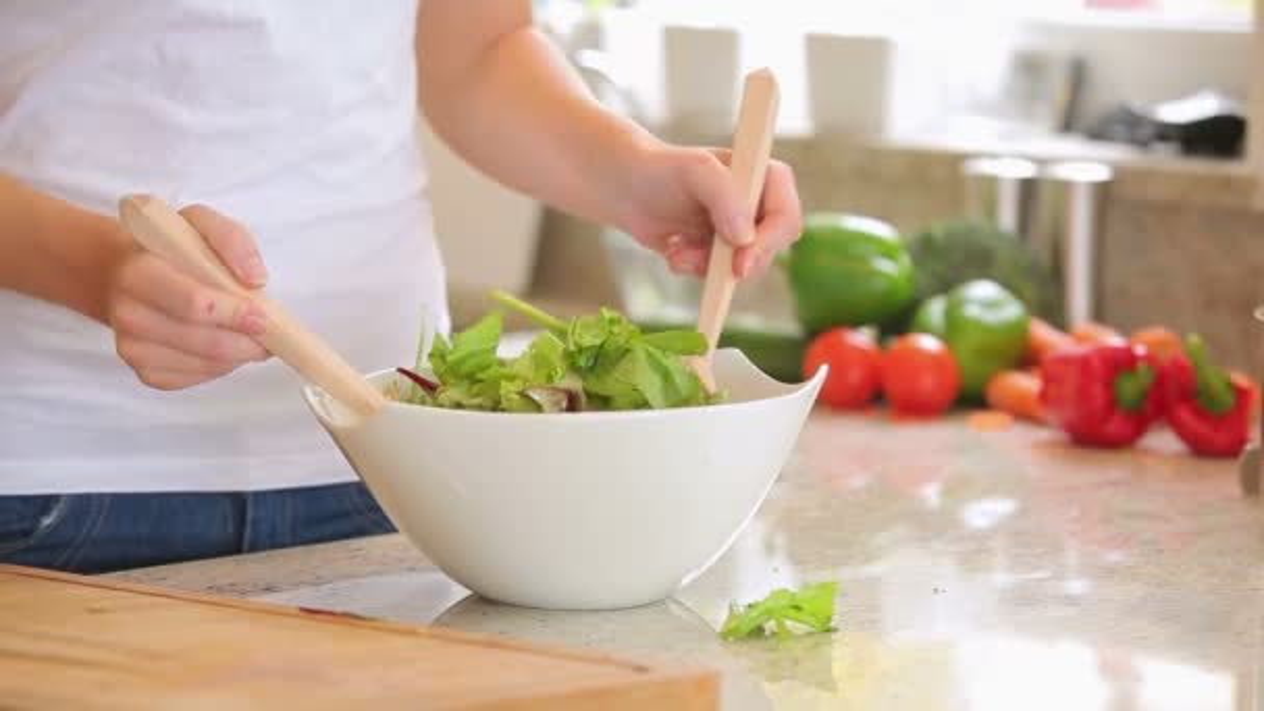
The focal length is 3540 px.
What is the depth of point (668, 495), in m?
1.751
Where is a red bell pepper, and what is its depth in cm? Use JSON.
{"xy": [1206, 404], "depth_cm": 239.4}
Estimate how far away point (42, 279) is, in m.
1.834
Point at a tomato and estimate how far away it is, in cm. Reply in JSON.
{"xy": [919, 375], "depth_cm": 257.6}
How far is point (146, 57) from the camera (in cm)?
194.9
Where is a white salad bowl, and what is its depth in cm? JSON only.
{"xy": [578, 487], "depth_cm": 173.4}
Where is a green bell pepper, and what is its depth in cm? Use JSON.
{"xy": [849, 273], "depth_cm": 271.7}
